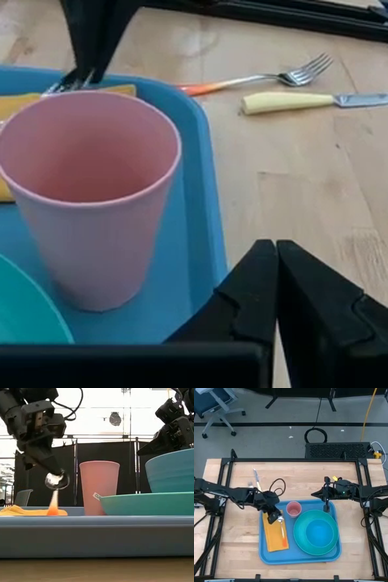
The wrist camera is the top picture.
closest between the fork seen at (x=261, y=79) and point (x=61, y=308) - Point (x=61, y=308).
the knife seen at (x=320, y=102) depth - 0.46 meters.
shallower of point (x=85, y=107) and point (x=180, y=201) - Point (x=85, y=107).
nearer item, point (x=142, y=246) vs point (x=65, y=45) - Point (x=142, y=246).
